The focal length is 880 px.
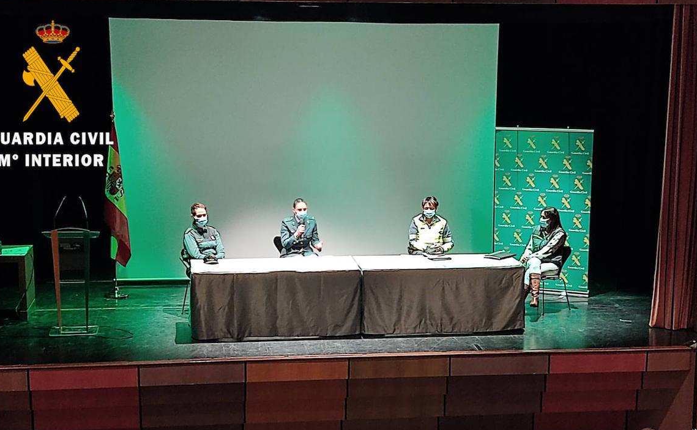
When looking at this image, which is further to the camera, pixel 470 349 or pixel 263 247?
pixel 263 247

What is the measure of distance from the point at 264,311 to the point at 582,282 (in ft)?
10.7

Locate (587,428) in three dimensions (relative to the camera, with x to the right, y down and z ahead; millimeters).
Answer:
(1930, 1723, 7049)

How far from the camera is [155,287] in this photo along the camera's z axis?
875 cm

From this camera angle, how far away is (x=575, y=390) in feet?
22.5

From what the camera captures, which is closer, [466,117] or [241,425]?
[241,425]

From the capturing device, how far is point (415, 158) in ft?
29.2

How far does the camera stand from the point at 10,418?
20.9 ft

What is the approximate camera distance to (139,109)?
863 cm

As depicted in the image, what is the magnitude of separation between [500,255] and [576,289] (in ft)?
4.84

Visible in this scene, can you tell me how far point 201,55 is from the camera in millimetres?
8639

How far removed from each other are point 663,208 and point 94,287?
17.5ft

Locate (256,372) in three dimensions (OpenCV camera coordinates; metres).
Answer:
(-0.68, 1.16, 6.46)

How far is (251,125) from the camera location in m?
8.76

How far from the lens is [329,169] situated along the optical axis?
29.1ft

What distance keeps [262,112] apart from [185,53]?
0.95 m

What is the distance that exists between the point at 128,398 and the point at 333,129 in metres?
3.56

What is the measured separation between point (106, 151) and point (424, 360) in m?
3.96

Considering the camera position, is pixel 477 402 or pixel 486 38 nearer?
pixel 477 402

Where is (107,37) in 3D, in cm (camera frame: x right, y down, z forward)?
(-233, -172, 852)

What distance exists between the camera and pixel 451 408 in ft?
22.3
